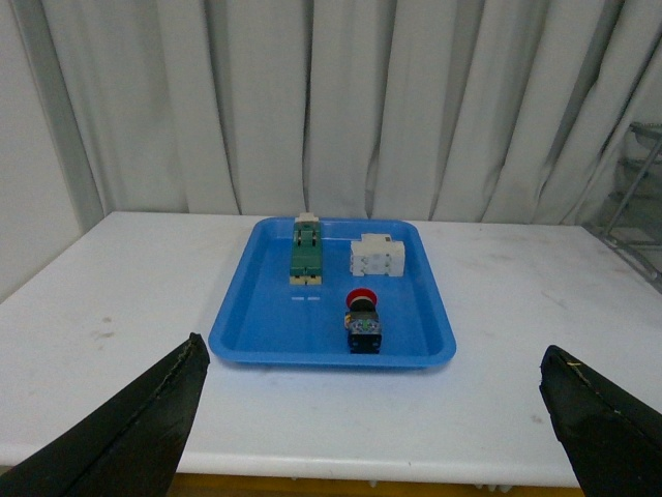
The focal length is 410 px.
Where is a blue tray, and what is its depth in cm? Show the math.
Pixel: (272, 321)
Edge pixels: (229, 289), (439, 295)
Apparent span = √((439 − 229)² + (295 − 289)²) = 210 px
True span ≈ 25.8 cm
Distance from the camera = focal length × true span / apparent span = 410 × 25.8 / 210 = 50.4 cm
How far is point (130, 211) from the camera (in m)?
0.779
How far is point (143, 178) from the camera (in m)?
0.730
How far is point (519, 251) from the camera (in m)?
0.669
